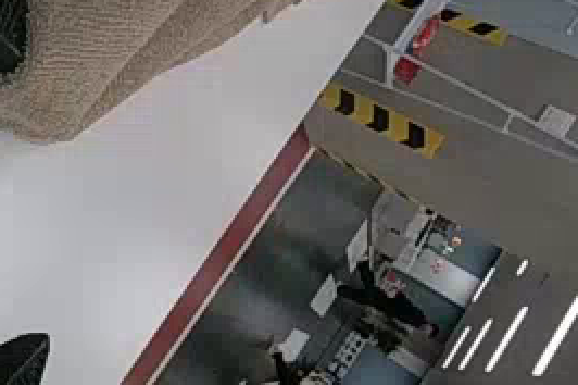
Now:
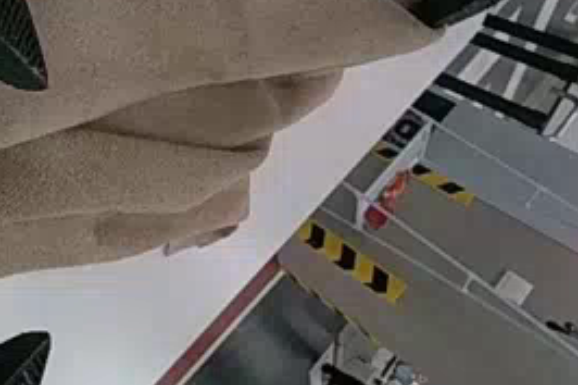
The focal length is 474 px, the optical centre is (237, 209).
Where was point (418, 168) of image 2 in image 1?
[446, 13]
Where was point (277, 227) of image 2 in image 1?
[338, 35]
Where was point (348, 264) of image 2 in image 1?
[382, 124]
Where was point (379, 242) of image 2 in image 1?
[412, 97]
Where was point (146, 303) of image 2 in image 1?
[231, 110]
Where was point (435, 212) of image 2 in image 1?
[468, 57]
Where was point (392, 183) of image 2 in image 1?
[420, 32]
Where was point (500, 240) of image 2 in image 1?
[540, 74]
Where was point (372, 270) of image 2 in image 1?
[407, 127]
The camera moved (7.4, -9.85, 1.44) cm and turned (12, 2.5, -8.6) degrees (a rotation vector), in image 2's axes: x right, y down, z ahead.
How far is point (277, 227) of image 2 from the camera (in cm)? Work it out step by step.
Match in image 1: (338, 35)
Lens distortion: small
Corrected for the turn = (338, 35) rotated by (-12, -2.5, 8.6) degrees = (328, 156)
Disparity in y = 156 - 227 = -71 px
Pixels from centre = 156 - 209 = -53 px
Depth = (focal length × move down - pixels from centre × move ahead) / disparity = (474 × (-9.85) - (-53) × 1.44) / (-71) = (-4668.9 - (-76.32)) / (-71) = -4592.58 / (-71) = 64.7 cm
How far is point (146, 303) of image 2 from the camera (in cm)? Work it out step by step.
Match in image 1: (231, 110)
Lens distortion: small
Corrected for the turn = (231, 110) rotated by (-12, -2.5, 8.6) degrees = (218, 209)
Disparity in y = 209 - 303 = -94 px
Pixels from centre = 209 - 209 = 0 px
Depth = (focal length × move down - pixels from centre × move ahead) / disparity = (474 × (-9.85) - 0 × 1.44) / (-94) = (-4668.9 - 0) / (-94) = -4668.9 / (-94) = 49.7 cm
